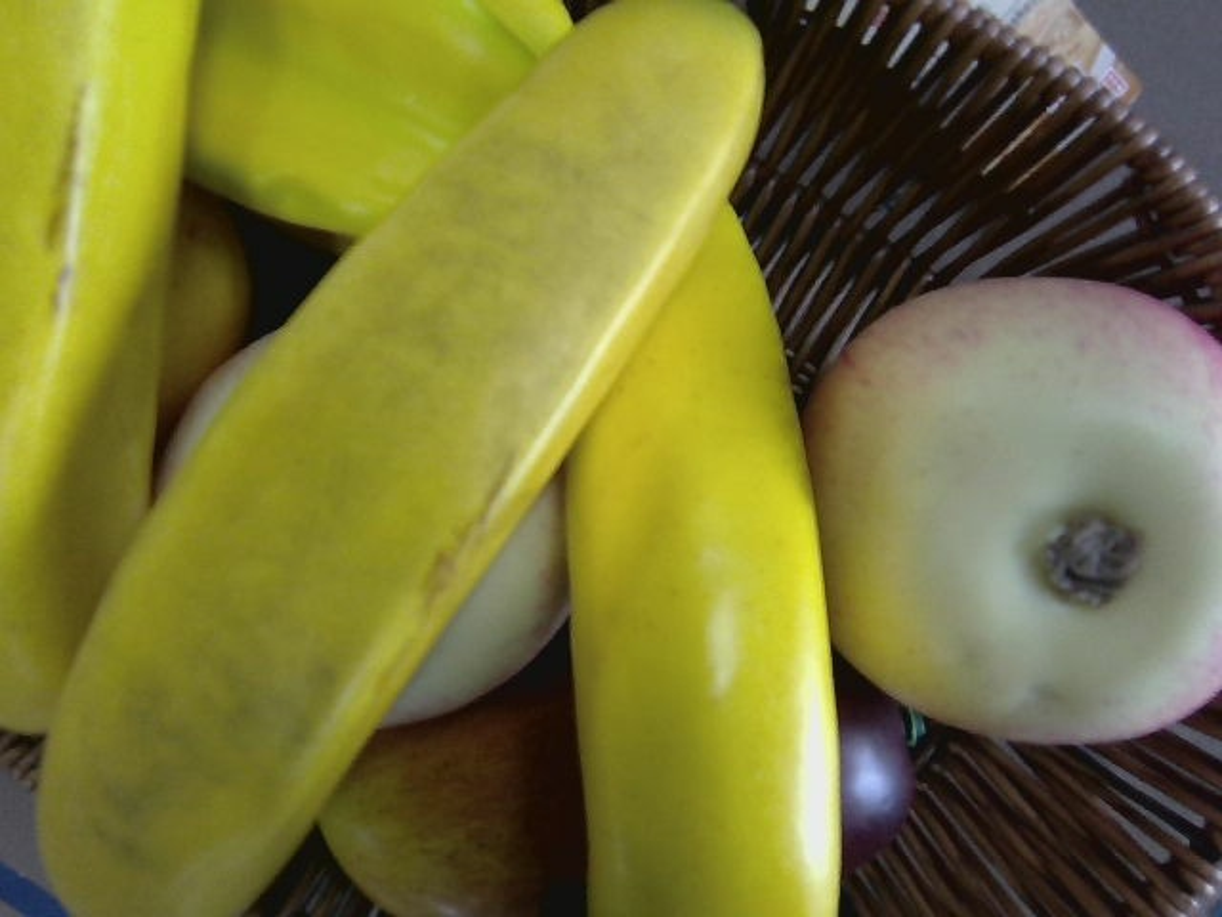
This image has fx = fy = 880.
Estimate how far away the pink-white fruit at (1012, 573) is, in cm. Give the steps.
True span ≈ 7.3 cm
Opposite edges: (1012, 279), (1012, 738)
Span in pixels = 738 - 279 = 459 px
Distance from the camera = focal length · true span / span in pixels = 880 · 7.3 / 459 = 14.0 cm
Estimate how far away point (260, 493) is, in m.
0.11
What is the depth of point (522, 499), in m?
0.11
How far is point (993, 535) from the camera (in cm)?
12.9
